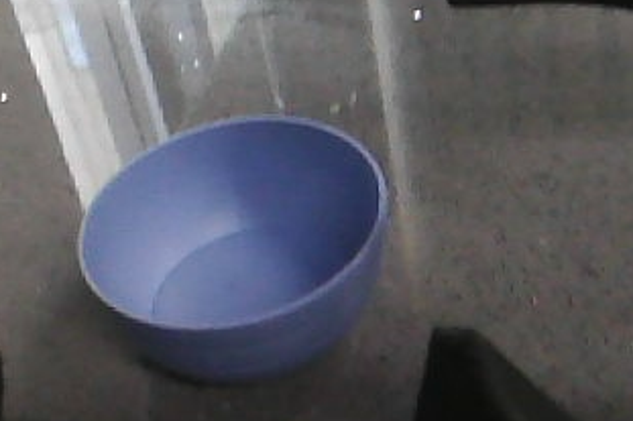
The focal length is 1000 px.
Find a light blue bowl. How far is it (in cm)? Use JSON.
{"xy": [235, 243], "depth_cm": 52.8}
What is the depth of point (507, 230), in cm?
51.5
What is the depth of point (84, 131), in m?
0.676
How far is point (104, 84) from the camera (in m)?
0.723
